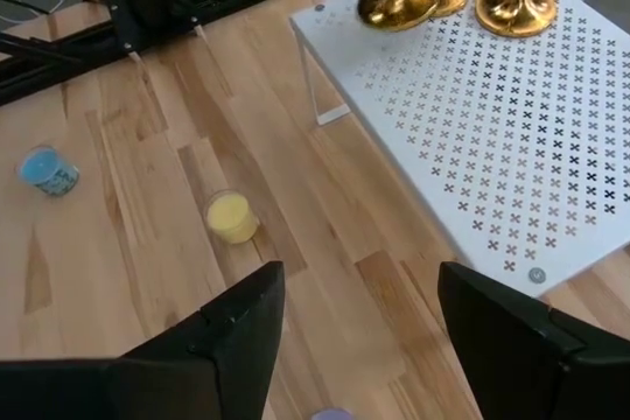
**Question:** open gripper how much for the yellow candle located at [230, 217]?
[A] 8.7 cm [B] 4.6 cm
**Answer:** [B] 4.6 cm

